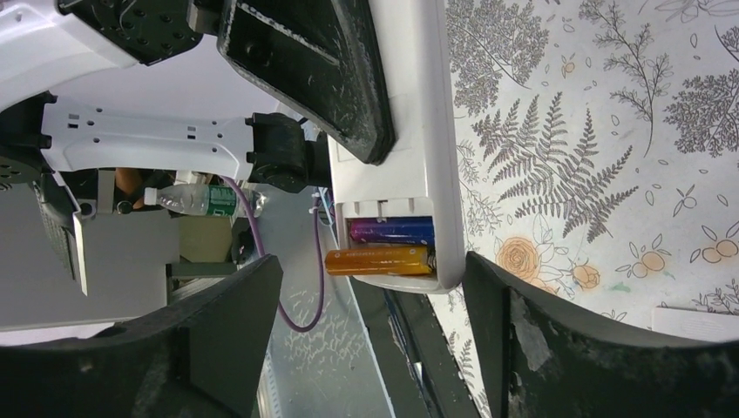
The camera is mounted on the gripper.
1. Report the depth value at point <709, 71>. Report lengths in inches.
8.8 inches.
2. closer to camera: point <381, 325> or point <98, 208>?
Point <381, 325>.
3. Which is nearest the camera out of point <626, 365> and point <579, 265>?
Point <626, 365>.
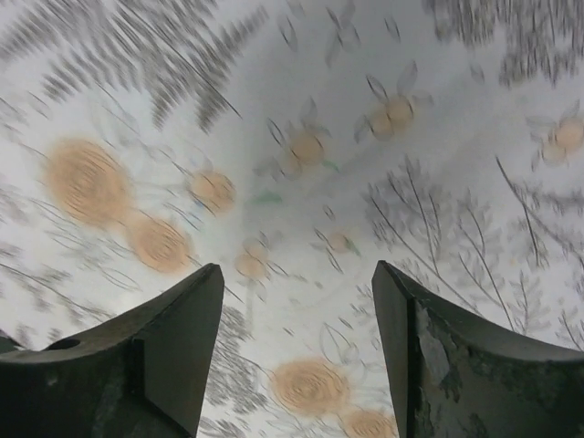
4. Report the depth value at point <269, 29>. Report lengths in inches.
5.4 inches.
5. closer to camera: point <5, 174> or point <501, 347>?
Point <501, 347>.
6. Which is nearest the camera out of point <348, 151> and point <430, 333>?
Point <430, 333>.
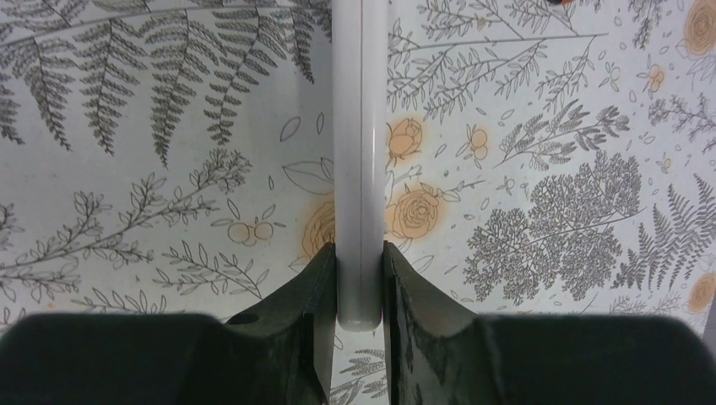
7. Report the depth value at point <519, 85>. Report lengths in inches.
7.7 inches.
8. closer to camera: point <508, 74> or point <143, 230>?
Point <143, 230>.
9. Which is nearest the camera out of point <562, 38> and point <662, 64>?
Point <562, 38>.
